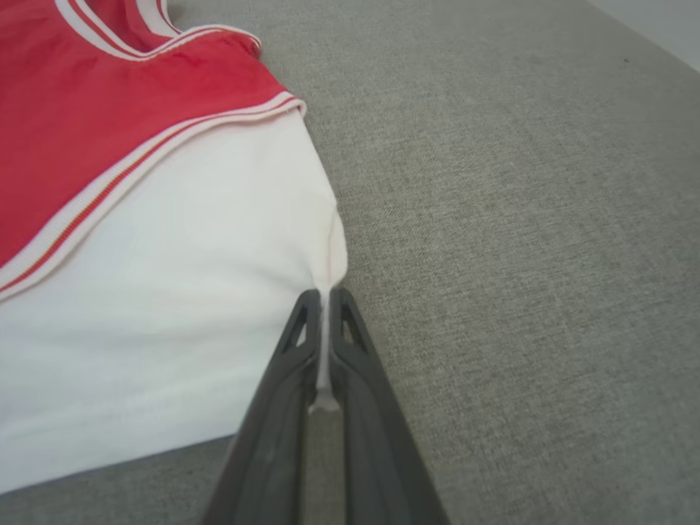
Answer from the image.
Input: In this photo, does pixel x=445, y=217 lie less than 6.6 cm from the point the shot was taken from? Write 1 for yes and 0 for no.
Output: 0
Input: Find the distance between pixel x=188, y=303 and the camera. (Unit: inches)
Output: 4.4 in.
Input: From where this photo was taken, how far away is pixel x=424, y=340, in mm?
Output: 111 mm or so.
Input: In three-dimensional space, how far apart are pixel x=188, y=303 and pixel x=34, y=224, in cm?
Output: Roughly 6.8 cm.
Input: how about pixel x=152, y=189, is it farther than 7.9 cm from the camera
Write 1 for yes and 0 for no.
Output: 1
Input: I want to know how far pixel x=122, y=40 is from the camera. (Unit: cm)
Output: 19.6 cm, roughly.
